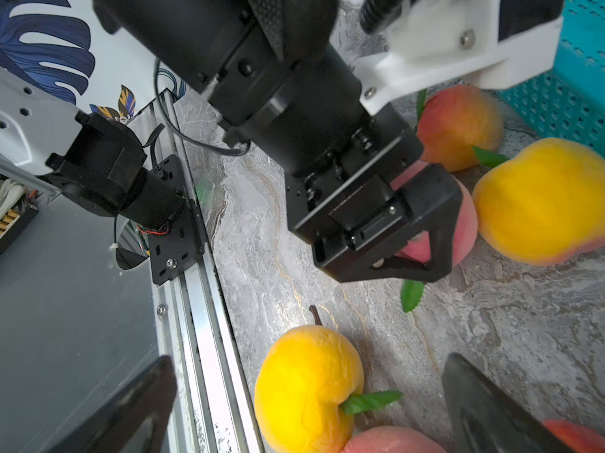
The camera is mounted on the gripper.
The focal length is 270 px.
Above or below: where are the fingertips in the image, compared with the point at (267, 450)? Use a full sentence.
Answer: In the image, the fingertips are above the point at (267, 450).
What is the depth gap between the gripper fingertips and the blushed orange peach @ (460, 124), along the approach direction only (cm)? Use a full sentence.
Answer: The approach depth from the fingertips to the blushed orange peach @ (460, 124) is about 16.1cm.
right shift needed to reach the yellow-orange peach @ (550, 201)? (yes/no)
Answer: Yes.
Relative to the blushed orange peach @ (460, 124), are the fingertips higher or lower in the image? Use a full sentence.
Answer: The fingertips are lower in the image.
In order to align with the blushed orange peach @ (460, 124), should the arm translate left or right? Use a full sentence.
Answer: From the hand's current position, the blushed orange peach @ (460, 124) is to the right.
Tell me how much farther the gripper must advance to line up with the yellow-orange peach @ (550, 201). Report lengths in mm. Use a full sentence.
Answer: The forward distance from the fingertips along the gripper's axis to the yellow-orange peach @ (550, 201) is 87mm.
